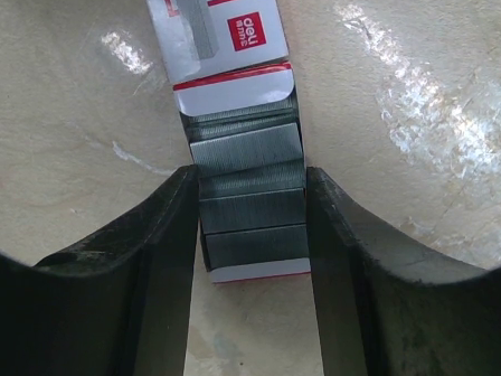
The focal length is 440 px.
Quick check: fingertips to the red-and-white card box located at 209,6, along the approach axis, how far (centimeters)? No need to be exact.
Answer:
Roughly 3 cm.
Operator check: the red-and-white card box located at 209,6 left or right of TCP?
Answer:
It's left for the red-and-white card box located at 209,6.
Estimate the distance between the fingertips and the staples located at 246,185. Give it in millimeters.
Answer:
The gap is 7 mm.
